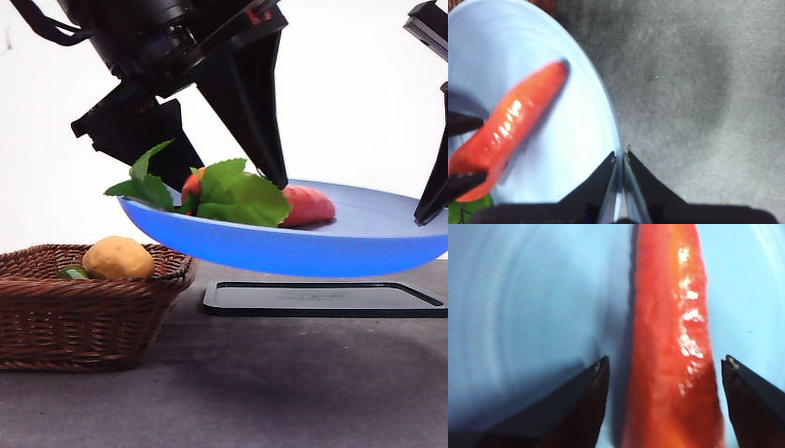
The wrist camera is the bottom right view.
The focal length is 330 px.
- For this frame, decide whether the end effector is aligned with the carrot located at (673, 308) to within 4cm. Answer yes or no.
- yes
